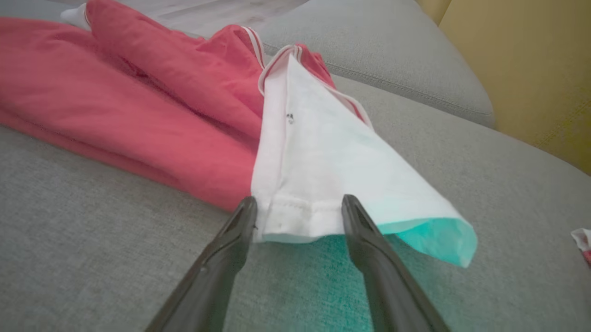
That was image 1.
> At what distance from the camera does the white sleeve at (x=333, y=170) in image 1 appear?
12 centimetres
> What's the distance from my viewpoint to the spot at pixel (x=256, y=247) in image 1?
11 centimetres
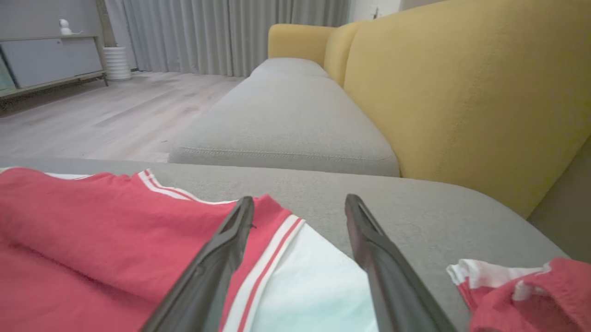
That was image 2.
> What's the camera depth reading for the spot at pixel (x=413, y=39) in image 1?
58 centimetres
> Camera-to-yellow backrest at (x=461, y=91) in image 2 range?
41 centimetres
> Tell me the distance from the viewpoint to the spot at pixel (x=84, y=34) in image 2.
204 centimetres
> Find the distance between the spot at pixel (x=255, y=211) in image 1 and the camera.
10 centimetres
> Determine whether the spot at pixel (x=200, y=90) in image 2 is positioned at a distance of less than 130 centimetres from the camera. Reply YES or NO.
NO
